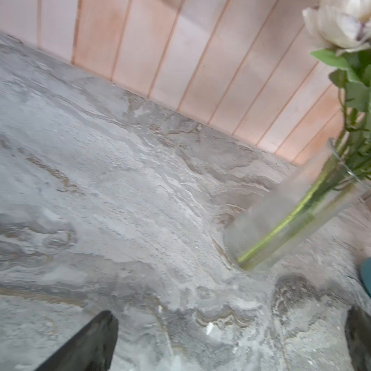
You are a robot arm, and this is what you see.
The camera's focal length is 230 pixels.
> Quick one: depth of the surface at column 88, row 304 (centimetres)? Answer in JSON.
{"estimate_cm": 24.3}
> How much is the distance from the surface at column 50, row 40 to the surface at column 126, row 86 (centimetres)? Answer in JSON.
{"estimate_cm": 12.9}
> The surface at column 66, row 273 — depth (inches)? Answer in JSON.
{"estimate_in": 9.9}
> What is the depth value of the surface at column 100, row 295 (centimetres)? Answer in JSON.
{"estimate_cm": 25.1}
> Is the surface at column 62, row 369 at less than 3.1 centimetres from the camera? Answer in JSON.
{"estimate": false}
